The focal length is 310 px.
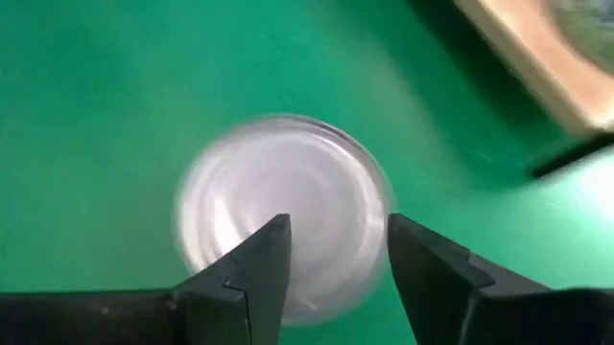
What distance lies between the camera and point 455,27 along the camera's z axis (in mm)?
223

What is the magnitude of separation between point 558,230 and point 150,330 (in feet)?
0.679

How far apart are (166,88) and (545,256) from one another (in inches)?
8.97

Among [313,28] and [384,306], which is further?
[313,28]

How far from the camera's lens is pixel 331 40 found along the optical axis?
20.4 centimetres

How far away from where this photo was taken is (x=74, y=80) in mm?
172

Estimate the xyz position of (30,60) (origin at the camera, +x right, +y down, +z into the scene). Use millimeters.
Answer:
(-158, -63, 173)

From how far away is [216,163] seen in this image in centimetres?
13.6

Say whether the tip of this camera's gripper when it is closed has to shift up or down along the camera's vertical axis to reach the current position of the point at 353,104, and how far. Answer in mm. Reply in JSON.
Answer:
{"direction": "up", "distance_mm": 60}

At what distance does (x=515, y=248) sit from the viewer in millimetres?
164

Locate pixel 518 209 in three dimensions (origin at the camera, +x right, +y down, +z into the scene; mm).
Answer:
(117, 20, 173)

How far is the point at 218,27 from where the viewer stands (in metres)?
0.198

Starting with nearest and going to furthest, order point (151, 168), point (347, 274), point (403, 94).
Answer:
point (347, 274) → point (151, 168) → point (403, 94)

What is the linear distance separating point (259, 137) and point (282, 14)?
11.3 cm

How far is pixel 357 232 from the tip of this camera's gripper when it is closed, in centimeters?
2.7

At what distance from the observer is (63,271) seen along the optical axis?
135mm

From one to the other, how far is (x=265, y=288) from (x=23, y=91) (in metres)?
0.187

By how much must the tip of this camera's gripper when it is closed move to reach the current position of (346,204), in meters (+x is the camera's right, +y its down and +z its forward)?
(0.005, -0.005, 0.026)

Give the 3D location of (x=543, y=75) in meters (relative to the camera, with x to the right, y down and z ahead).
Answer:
(0.118, -0.050, 0.156)

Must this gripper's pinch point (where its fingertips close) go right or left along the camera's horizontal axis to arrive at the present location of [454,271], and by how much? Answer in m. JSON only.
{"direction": "right", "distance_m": 0.020}

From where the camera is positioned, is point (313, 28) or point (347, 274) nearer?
point (347, 274)

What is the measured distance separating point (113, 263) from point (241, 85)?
0.113 m

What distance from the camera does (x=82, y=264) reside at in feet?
0.449

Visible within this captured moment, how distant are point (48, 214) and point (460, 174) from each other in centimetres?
21.2

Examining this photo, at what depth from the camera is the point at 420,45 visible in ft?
0.696

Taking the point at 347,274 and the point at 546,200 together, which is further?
the point at 546,200

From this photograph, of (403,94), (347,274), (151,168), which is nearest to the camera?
(347,274)
